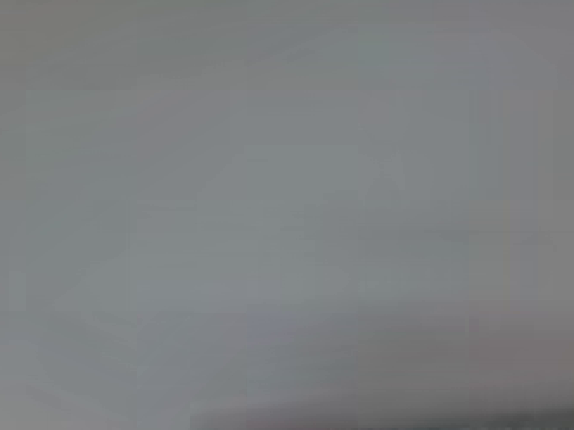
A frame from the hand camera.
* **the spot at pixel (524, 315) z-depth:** 21.4 centimetres
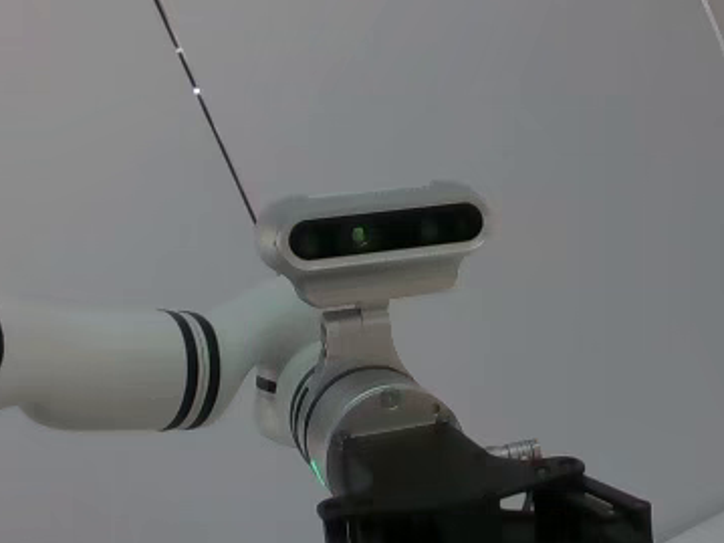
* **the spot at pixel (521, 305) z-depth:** 94.3 centimetres
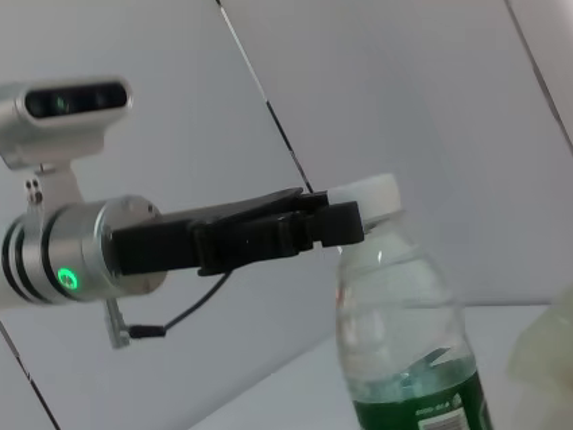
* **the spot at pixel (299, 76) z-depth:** 93.9 centimetres
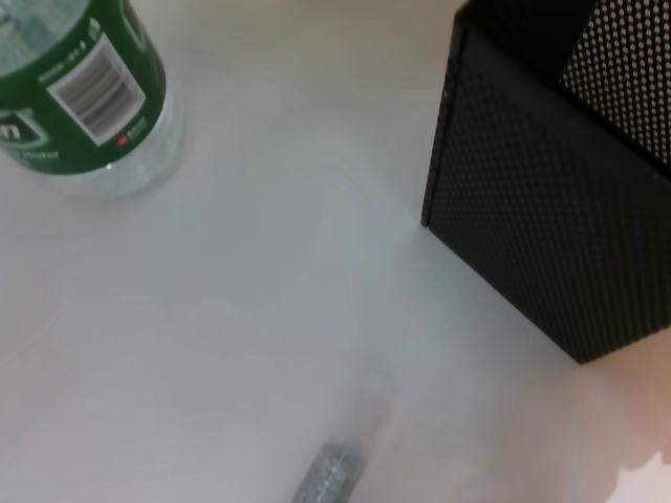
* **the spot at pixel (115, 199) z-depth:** 23.0 centimetres
